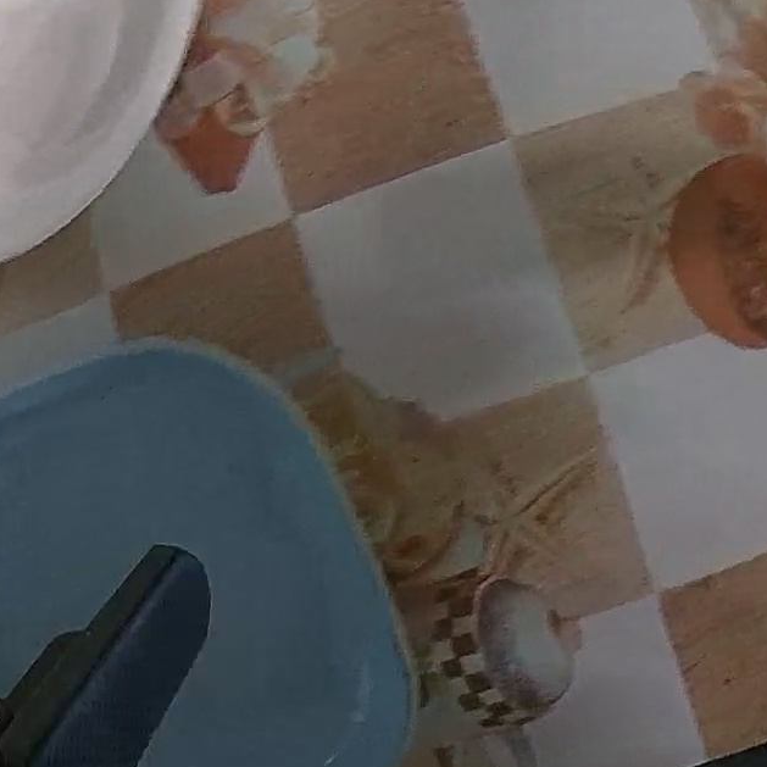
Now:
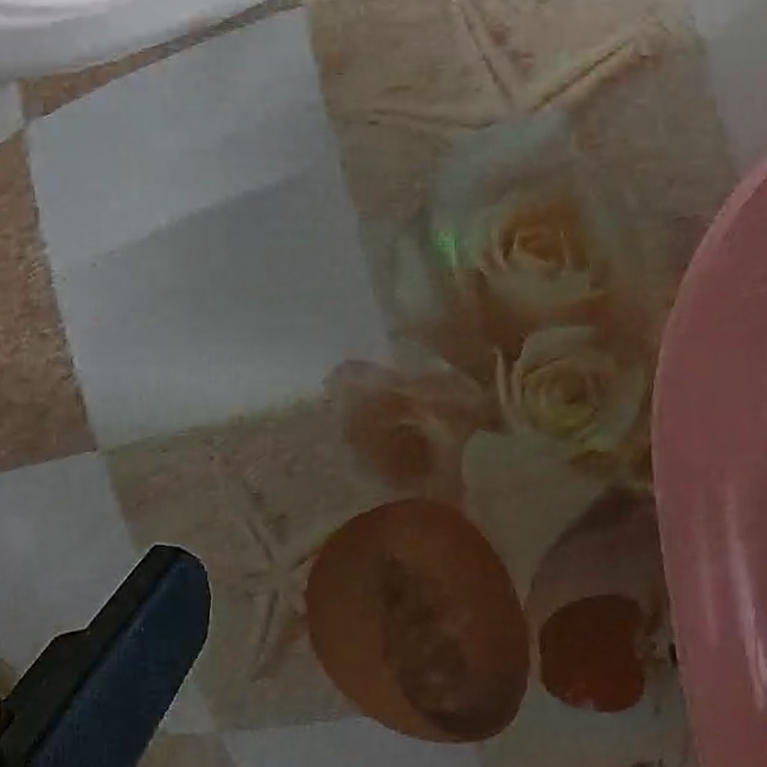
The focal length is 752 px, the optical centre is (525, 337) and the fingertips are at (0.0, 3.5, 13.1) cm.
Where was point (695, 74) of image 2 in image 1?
out of view
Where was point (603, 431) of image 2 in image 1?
out of view
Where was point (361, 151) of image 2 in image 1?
out of view
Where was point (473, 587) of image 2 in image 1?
out of view
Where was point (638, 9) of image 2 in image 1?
out of view
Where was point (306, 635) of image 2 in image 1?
[668, 264]
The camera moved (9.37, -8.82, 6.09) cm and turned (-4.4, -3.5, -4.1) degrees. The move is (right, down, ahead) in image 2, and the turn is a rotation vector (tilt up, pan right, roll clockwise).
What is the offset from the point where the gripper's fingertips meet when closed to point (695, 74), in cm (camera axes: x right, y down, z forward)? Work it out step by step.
Match in image 1: out of view, so can't triangulate
Depth ≈ 11.6 cm
Right of the camera ≈ 2.8 cm
Down from the camera ≈ -4.3 cm
Offset = (right, down, depth) - fingertips = (2.8, -4.3, 11.6) - (0.0, 3.5, 13.1) = (2.8, -7.8, -1.5) cm
Between the fingers? no
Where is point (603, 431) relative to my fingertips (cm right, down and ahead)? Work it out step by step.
Match in image 1: out of view, so can't triangulate
Depth ≈ 12.4 cm
Right of the camera = (x - centre x) × depth / focal length = (603 - 525) × 12.4 / 752 = 1.3 cm
Down from the camera = (y - centre y) × depth / focal length = (431 - 337) × 12.4 / 752 = 1.6 cm
Offset = (right, down, depth) - fingertips = (1.3, 1.6, 12.4) - (0.0, 3.5, 13.1) = (1.3, -1.9, -0.7) cm
Between the fingers? no
